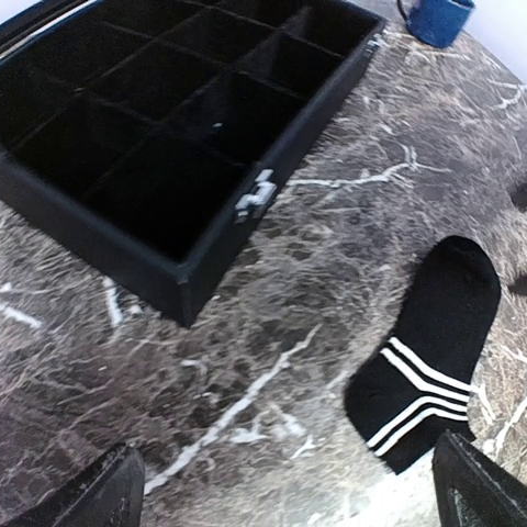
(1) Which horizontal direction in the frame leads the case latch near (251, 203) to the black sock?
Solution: right
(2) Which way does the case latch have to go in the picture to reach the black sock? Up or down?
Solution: down
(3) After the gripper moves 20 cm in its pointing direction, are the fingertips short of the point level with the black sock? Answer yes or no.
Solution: no
